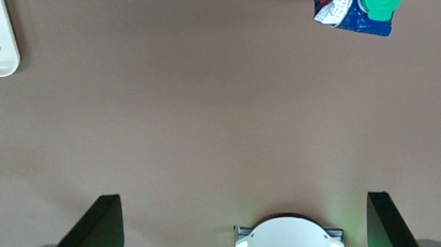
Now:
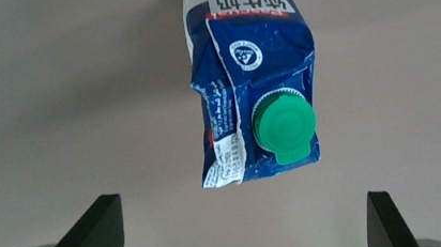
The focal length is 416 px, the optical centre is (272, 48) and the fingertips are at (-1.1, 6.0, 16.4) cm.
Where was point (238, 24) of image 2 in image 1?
out of view
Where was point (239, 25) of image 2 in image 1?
out of view
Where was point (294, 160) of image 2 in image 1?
[378, 19]
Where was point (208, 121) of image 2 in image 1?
out of view
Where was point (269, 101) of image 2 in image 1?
out of view
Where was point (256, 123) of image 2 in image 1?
out of view
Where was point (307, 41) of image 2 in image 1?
out of view
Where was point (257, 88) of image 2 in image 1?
out of view
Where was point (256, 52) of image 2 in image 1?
out of view
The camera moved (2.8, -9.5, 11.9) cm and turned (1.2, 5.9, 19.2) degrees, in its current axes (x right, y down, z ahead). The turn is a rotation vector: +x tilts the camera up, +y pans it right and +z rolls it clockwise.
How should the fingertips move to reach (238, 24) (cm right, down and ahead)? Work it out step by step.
Same point in image 1: out of view, so can't triangulate
Depth by eye ≈ 22.4 cm
Right of the camera = (x - centre x) * depth / focal length = (238 - 272) * 22.4 / 416 = -1.8 cm
Down from the camera = (y - centre y) * depth / focal length = (24 - 48) * 22.4 / 416 = -1.3 cm
From the fingertips = (right, down, depth) - fingertips = (-1.8, -1.3, 22.4) - (-1.1, 6.0, 16.4) = (-0.7, -7.3, 6.0) cm
Would closing now pinch that exact spot? no
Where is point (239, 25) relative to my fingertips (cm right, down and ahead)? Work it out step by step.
Same point in image 1: out of view, so can't triangulate
Depth by eye ≈ 22.3 cm
Right of the camera = (x - centre x) * depth / focal length = (239 - 272) * 22.3 / 416 = -1.8 cm
Down from the camera = (y - centre y) * depth / focal length = (25 - 48) * 22.3 / 416 = -1.2 cm
From the fingertips = (right, down, depth) - fingertips = (-1.8, -1.2, 22.3) - (-1.1, 6.0, 16.4) = (-0.7, -7.2, 5.9) cm
Would closing now pinch that exact spot? no
